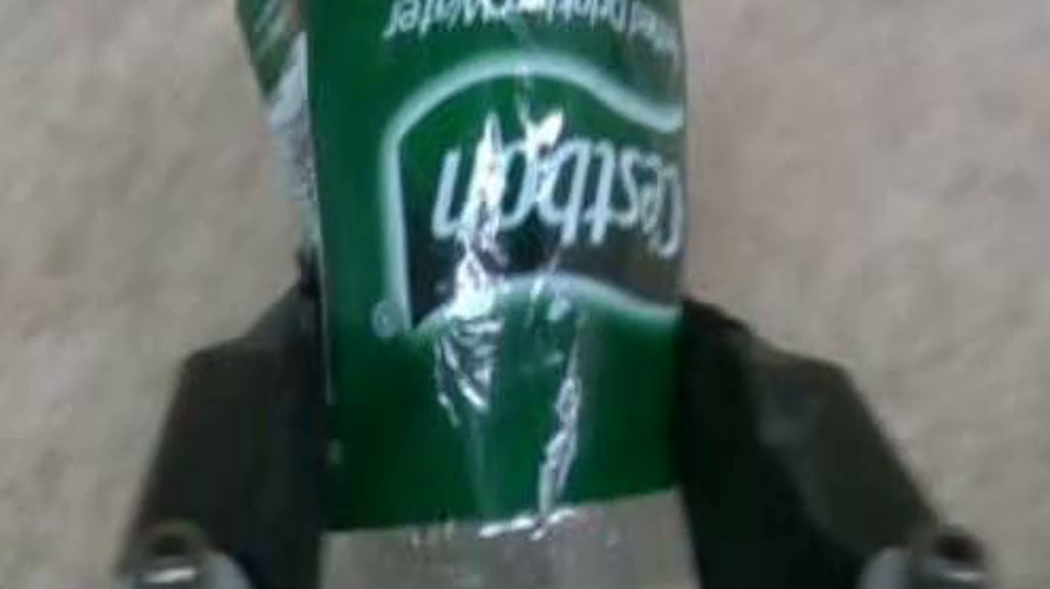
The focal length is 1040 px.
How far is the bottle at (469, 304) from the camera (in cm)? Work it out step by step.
Real size: about 4.1 cm
Edge pixels: (328, 312), (678, 294)
Apparent size = sqrt((678 - 328)^2 + (312 - 294)^2) = 350 px
Distance = focal length * real size / apparent size = 1040 * 4.1 / 350 = 12.2 cm
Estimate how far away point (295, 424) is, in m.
0.106
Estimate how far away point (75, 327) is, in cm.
18.4
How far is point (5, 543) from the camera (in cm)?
17.6
